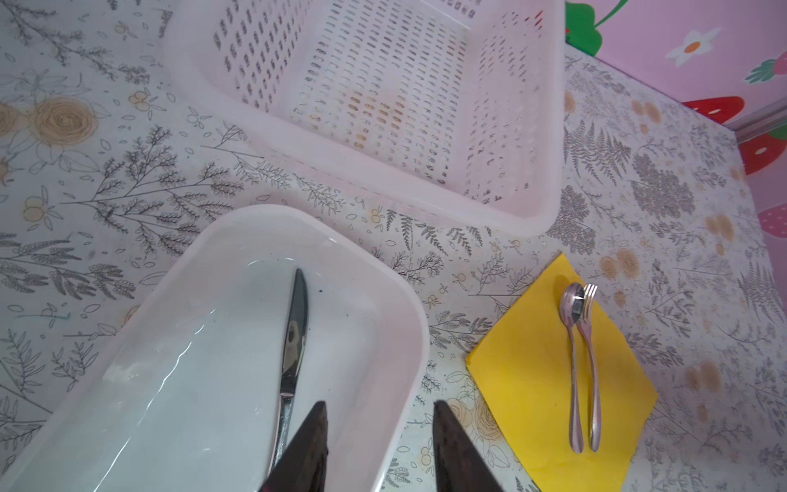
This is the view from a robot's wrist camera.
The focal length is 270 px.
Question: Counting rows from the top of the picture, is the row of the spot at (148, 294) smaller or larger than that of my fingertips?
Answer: Smaller.

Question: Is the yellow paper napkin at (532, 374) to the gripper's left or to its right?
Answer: Right.

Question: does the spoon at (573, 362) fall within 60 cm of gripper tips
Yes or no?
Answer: Yes.

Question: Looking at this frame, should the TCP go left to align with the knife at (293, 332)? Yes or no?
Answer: Yes.

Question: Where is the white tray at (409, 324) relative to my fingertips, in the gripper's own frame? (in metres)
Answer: Right: 0.022 m, down: 0.047 m and forward: 0.102 m.

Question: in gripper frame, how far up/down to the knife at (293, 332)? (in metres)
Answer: Down: 0.064 m.

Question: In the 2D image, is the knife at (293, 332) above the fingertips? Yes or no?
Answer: Yes.

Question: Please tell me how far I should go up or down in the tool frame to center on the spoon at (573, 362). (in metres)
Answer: Down: 0.145 m.

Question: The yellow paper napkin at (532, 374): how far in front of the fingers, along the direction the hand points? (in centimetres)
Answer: Around 14.2 cm.

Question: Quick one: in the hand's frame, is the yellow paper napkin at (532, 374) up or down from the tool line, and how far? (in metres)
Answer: Down: 0.142 m.

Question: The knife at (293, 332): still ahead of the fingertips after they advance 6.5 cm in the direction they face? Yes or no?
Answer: Yes.

